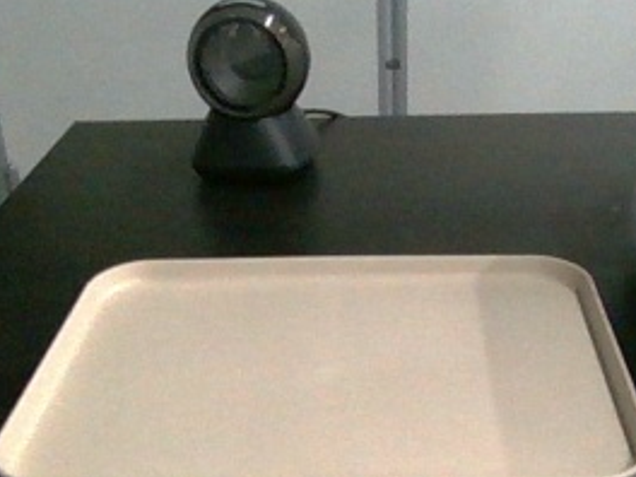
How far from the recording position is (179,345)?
539 mm

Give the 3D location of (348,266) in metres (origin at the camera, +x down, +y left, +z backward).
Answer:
(0.018, -0.019, -0.606)

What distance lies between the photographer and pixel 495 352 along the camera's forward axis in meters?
0.512

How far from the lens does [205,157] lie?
0.762 meters

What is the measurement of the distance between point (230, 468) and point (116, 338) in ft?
0.469

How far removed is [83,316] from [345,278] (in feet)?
0.515

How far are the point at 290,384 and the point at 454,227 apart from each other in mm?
217

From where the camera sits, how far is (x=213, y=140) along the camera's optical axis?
0.762 metres

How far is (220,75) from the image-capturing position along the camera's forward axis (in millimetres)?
750

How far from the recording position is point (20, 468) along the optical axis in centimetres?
44.4

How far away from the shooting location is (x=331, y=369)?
50.8 cm

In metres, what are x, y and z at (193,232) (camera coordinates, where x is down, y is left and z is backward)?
(-0.003, 0.085, -0.682)

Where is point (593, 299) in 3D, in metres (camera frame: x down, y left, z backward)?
(0.034, -0.155, -0.534)

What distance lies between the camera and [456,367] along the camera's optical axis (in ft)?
1.648

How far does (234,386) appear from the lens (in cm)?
50.0

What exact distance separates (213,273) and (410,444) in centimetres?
21.2
